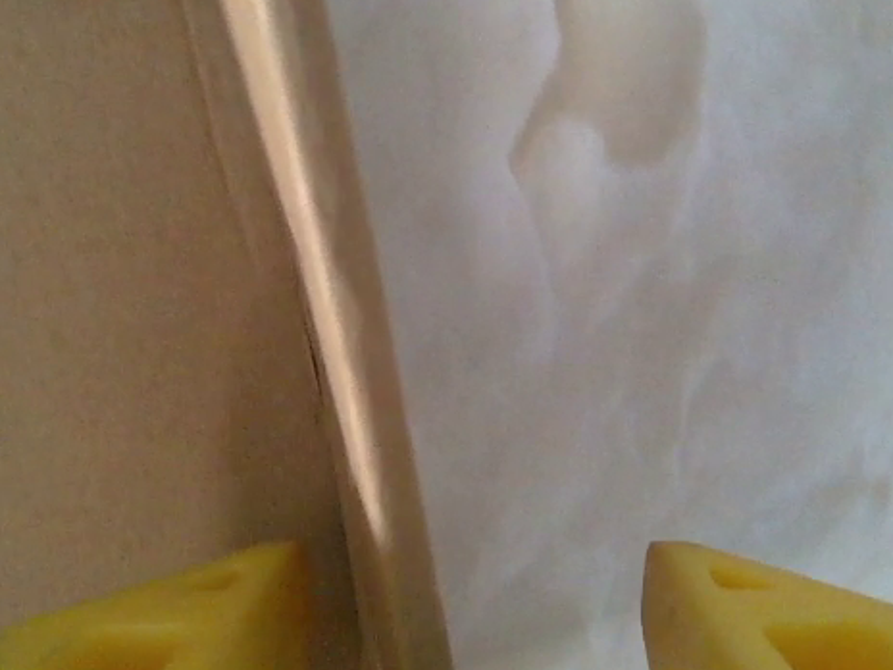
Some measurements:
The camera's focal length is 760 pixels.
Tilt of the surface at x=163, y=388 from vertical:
89 deg
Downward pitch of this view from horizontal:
62 deg
